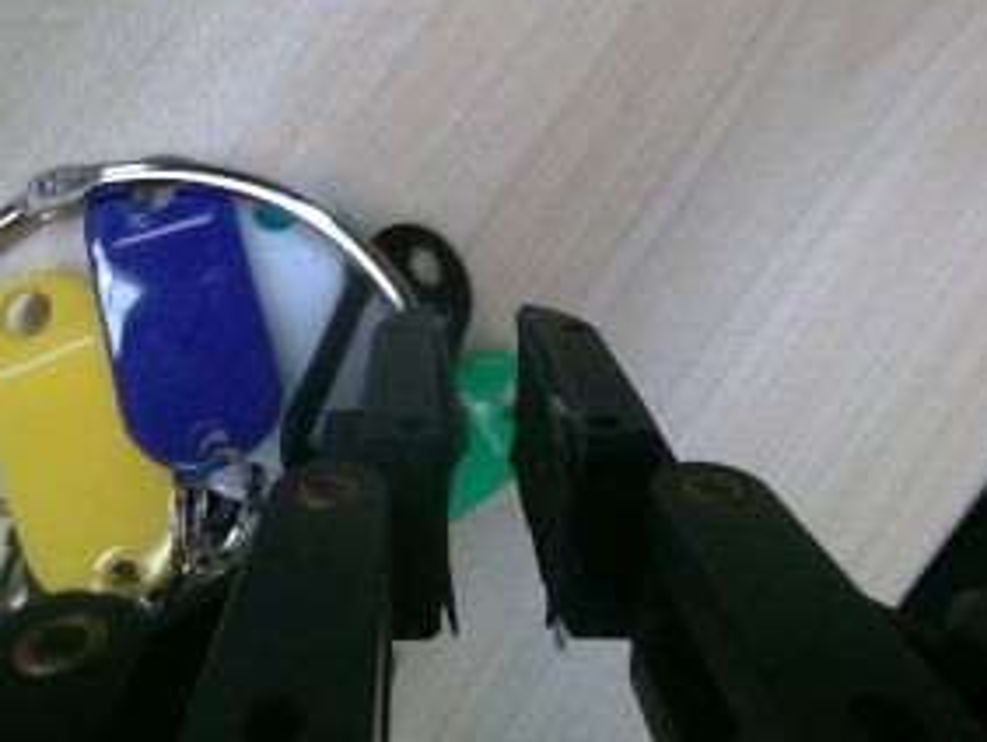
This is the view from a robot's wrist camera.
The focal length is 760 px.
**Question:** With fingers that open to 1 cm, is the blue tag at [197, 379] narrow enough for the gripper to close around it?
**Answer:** no

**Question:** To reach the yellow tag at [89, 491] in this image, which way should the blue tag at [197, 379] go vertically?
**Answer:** down

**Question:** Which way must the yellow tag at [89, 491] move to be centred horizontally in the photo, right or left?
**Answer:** right

